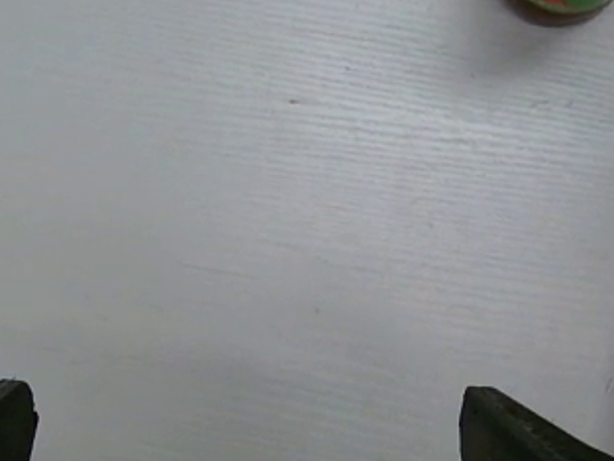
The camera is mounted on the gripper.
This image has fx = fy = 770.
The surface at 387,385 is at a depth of 313 mm.
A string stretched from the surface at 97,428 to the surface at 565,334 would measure 197 mm.
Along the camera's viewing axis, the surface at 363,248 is 318 mm out.
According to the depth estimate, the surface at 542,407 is 312 mm from the camera.
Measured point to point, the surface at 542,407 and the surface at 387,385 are 63 mm apart.
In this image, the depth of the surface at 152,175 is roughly 322 mm.
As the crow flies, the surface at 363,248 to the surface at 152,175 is 93 mm.
